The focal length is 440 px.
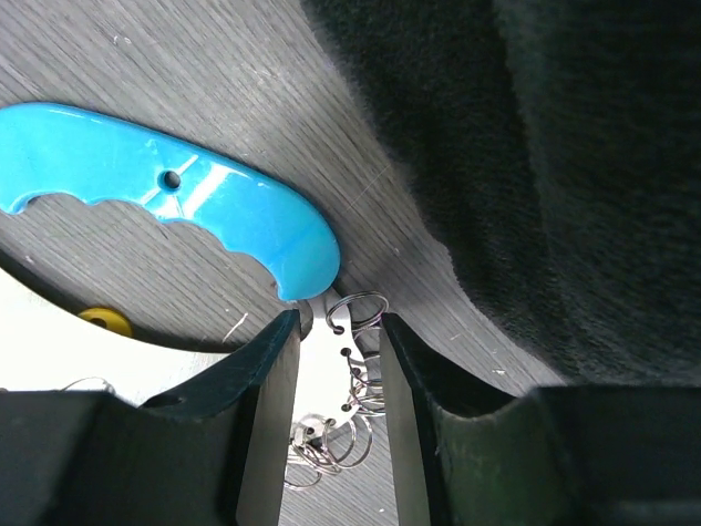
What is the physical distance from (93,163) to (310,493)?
170 millimetres

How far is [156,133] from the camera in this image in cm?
12.7

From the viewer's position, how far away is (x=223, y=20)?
11.7 centimetres

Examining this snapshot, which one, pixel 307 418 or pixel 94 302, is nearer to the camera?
pixel 94 302

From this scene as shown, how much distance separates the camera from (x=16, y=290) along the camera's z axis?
148 mm

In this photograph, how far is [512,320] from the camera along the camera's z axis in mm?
113

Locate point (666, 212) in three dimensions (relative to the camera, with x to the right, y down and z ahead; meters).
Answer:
(0.032, -0.005, 0.044)

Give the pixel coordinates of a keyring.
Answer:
[325,373]

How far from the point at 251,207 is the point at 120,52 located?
0.056 m

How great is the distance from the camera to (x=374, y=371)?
172mm

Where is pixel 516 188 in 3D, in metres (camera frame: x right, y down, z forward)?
(0.029, -0.013, 0.076)

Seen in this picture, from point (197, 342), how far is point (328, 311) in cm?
5.3

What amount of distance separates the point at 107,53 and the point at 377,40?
8.8 cm

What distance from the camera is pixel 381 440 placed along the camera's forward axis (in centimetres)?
19.0

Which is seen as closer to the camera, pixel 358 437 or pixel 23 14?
pixel 23 14

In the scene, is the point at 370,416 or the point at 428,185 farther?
the point at 370,416

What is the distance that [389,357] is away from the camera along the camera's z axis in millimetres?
119

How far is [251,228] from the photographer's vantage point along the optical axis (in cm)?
13.8
